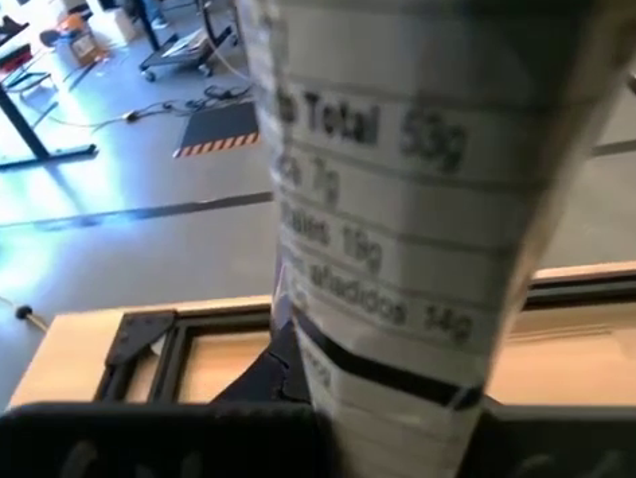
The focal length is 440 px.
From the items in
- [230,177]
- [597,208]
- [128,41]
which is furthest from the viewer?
[128,41]

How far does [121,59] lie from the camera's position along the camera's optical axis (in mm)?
4205

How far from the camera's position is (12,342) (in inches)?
71.98

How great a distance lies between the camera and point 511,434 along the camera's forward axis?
36mm

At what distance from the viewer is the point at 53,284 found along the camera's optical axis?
2.04 meters

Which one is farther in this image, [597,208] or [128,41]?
[128,41]

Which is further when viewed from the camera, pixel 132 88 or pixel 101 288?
pixel 132 88

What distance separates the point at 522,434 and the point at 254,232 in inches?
78.25

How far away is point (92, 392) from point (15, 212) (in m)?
2.77

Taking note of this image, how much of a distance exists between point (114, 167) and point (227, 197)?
101.3cm

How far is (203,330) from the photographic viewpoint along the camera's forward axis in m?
0.45

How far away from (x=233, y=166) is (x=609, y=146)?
180.4cm

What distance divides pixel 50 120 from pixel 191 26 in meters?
1.44

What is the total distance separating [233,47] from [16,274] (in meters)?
2.41

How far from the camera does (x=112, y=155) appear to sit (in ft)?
9.37

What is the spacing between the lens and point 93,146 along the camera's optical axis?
9.835 ft

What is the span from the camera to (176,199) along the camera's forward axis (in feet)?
7.64

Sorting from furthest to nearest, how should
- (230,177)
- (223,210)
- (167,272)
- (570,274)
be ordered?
(230,177) → (223,210) → (167,272) → (570,274)

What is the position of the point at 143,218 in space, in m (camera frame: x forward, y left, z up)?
(2.270, 0.933, 0.108)

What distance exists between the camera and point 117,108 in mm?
3379

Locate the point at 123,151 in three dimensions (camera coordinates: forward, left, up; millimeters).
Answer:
(2869, 1320, 591)

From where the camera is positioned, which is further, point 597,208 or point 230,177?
point 230,177

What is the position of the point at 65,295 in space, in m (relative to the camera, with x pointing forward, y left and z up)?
(1.960, 1.183, -0.264)
